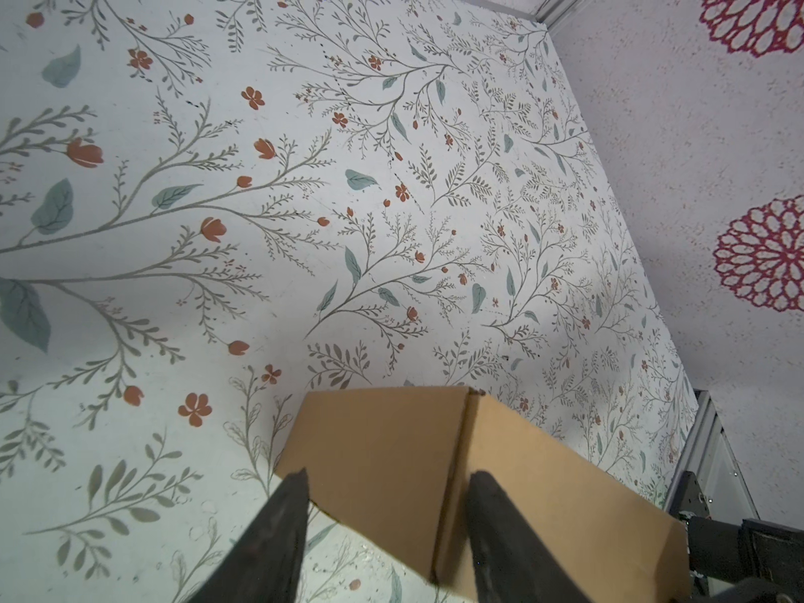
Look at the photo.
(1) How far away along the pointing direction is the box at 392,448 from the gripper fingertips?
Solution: 0.018 m.
